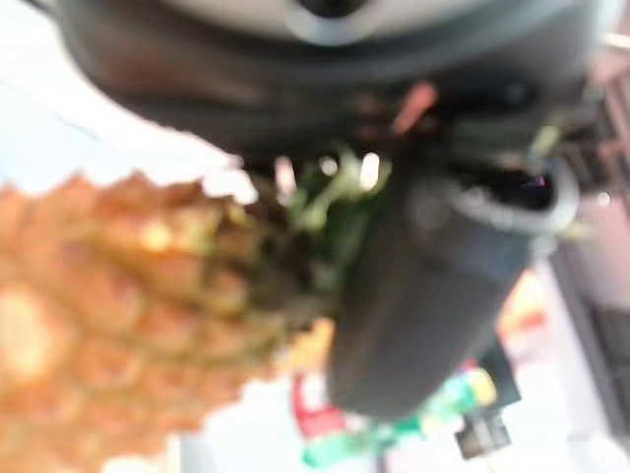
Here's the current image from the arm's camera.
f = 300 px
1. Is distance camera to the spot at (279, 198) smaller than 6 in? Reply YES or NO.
YES.
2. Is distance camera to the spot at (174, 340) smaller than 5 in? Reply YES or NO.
YES.
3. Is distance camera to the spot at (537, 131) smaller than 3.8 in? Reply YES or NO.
YES.
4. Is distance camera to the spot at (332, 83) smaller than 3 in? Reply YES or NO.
YES.
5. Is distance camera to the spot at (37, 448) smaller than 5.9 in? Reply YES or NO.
YES.
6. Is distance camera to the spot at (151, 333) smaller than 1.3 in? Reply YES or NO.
NO.
